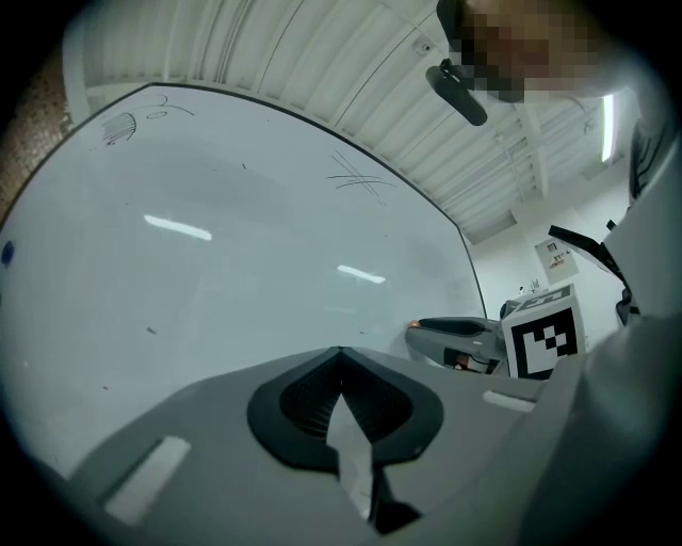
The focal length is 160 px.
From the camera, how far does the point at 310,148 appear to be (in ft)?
0.82

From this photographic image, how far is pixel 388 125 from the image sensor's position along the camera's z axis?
1199 millimetres

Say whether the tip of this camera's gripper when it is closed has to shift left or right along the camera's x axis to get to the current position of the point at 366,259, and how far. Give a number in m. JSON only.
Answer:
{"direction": "right", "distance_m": 0.026}

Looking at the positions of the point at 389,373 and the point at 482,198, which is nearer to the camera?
the point at 389,373

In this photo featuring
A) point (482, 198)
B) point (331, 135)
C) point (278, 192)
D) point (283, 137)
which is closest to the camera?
point (278, 192)

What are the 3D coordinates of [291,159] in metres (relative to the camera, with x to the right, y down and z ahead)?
(-0.077, -0.173, 0.213)

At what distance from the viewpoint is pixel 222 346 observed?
0.10m

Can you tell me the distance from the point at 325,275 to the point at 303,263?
1.07 inches

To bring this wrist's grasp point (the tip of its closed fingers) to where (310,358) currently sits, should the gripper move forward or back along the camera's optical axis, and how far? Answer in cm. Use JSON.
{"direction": "back", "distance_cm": 2.1}

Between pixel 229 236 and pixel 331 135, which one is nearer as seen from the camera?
pixel 229 236

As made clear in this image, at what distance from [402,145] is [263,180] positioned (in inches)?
73.96

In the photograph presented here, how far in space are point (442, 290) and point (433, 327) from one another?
0.14 m

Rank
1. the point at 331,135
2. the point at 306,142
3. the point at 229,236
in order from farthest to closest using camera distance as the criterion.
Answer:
the point at 331,135, the point at 306,142, the point at 229,236

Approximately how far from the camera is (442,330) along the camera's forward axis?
0.662 ft

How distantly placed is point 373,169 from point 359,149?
76 millimetres

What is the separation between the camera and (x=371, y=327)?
18.0 cm

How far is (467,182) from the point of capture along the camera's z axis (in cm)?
172.2

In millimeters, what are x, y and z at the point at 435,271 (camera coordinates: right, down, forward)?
(209, 0, 327)

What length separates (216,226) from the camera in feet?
0.42

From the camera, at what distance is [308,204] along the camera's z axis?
19.8 cm

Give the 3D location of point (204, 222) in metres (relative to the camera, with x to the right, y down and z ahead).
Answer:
(-0.129, -0.046, 0.121)

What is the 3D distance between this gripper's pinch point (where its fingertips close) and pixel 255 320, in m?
0.08

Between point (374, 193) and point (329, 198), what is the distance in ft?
0.42

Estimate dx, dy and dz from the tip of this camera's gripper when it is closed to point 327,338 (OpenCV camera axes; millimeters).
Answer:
(-21, 12, 39)

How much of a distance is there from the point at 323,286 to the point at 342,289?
0.077ft

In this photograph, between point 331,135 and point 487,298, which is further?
point 487,298

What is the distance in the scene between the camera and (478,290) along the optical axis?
1.674ft
